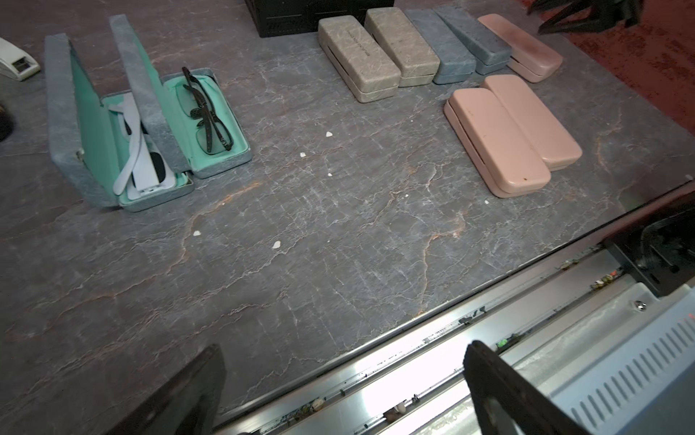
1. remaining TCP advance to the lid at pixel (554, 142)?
around 26.8 cm
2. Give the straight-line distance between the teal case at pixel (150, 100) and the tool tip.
around 24.3 cm
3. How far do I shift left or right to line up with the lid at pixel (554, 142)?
right: 28.0 cm
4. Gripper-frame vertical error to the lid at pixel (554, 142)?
up: 2.3 cm
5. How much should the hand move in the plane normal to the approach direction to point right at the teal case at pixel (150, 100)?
left: 16.3 cm / up: 7.7 cm
